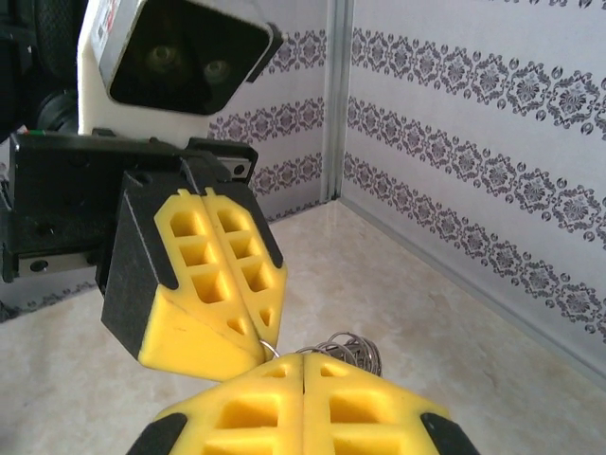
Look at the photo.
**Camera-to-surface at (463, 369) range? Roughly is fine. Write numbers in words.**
Fifty-four centimetres.

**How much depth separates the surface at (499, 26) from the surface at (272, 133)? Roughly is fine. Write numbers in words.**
Twenty-nine centimetres.

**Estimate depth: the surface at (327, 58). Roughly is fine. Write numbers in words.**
Seventy-nine centimetres.

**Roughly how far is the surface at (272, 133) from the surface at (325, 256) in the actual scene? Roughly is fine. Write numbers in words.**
Twenty-nine centimetres.

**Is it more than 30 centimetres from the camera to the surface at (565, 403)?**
Yes.

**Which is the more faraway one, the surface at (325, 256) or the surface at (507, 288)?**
The surface at (325, 256).

